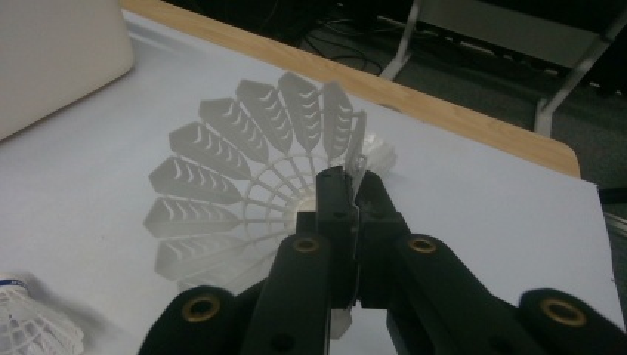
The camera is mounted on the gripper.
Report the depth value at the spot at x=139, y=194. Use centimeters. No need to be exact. 29 cm
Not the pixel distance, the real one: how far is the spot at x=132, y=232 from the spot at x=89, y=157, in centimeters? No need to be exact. 10 cm
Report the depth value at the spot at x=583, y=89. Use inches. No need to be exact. 70 in
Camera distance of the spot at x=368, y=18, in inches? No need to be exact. 71 in
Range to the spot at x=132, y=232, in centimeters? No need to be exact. 26 cm
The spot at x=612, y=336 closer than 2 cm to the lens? nope
